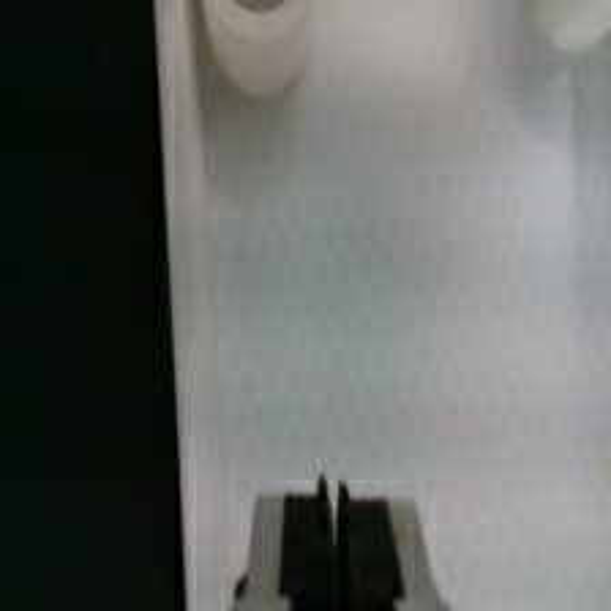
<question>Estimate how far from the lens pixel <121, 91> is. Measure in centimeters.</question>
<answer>14.0 cm from the camera.</answer>
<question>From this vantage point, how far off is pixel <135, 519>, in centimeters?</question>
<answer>I'd estimate 13.5 cm.</answer>
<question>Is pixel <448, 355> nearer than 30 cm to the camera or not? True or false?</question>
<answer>true</answer>
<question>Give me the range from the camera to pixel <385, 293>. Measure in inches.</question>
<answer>Maybe 5.6 in.</answer>
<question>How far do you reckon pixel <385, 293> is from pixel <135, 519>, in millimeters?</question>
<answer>It's about 90 mm.</answer>
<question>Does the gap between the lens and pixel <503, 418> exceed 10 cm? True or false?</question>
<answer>true</answer>
